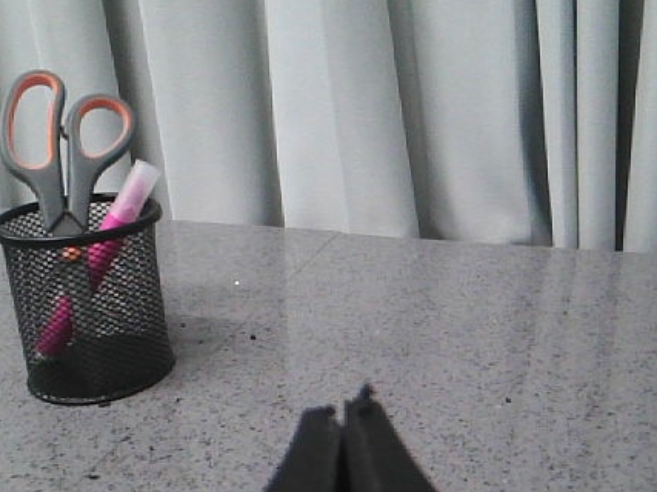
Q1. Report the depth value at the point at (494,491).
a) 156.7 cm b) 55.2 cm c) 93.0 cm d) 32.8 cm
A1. d

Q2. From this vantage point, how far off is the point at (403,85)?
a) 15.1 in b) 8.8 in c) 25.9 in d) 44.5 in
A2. c

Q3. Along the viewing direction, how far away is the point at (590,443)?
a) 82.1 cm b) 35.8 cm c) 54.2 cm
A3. b

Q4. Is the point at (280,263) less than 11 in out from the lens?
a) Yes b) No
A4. b

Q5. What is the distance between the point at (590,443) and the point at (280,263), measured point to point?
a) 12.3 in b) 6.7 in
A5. a

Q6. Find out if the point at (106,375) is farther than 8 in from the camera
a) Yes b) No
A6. a

